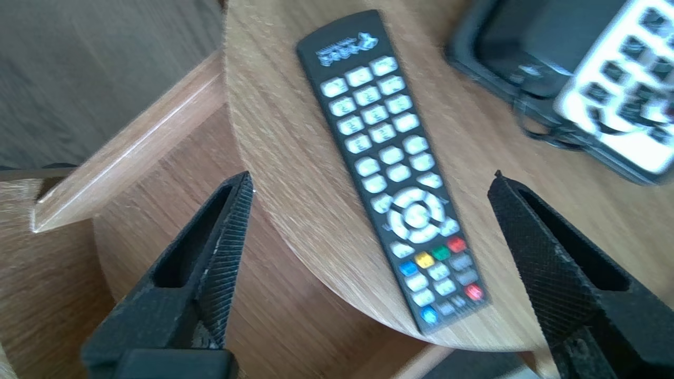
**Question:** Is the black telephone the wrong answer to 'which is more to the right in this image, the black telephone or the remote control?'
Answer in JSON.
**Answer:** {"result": "no"}

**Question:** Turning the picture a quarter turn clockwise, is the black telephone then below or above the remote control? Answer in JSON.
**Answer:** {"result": "below"}

